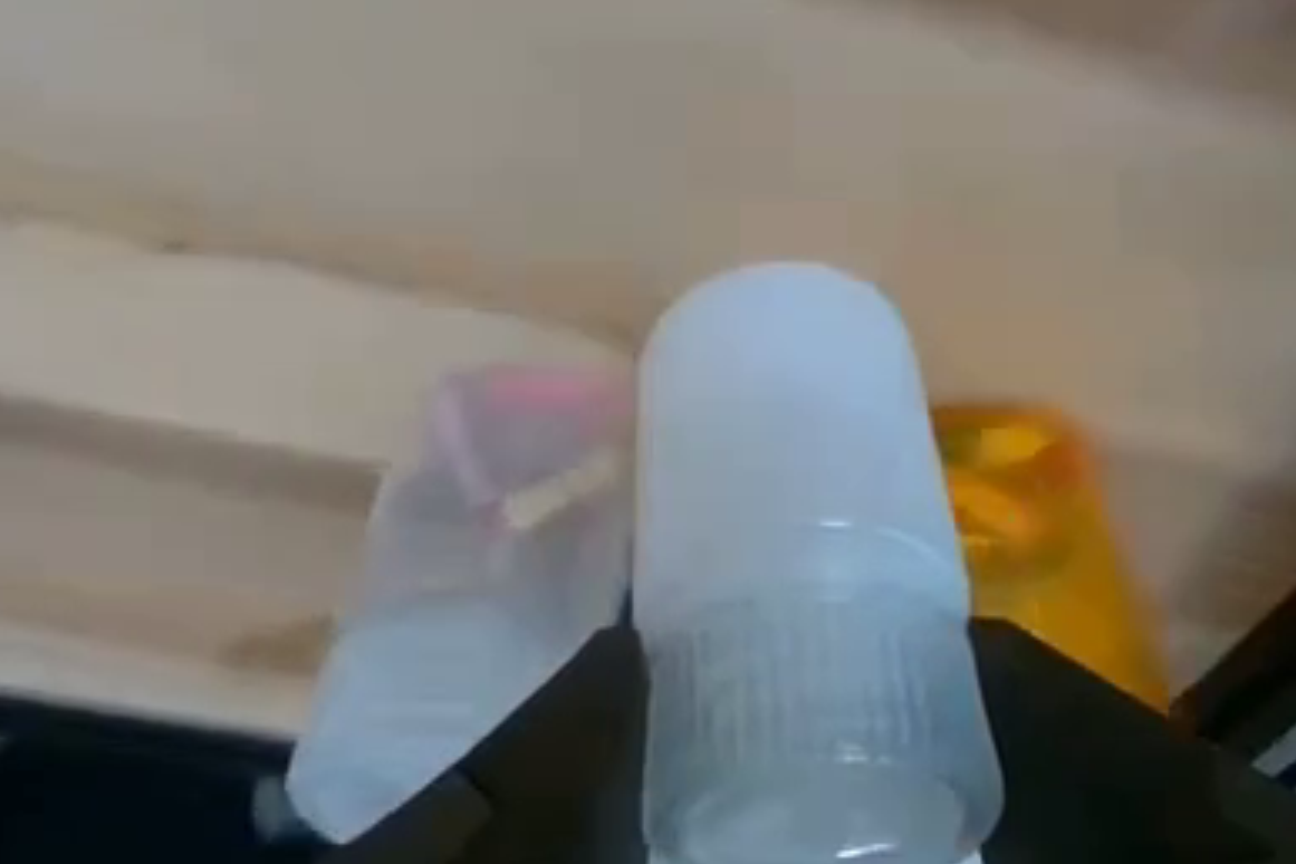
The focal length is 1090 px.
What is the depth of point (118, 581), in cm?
19.3
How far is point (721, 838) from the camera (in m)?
0.098
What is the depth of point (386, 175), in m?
0.130
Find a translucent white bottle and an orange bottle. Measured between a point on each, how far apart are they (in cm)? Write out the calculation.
Translucent white bottle: at (825, 768), depth ≈ 9.3 cm
Orange bottle: at (1046, 570), depth ≈ 14.6 cm
Gap in the image plane ≈ 3.7 cm
Depth gap = 14.6 - 9.3 = 5.3 cm
Distance = sqrt(gap in the image plane^2 + depth gap^2) = sqrt(3.7^2 + 5.3^2) = 6.5 cm
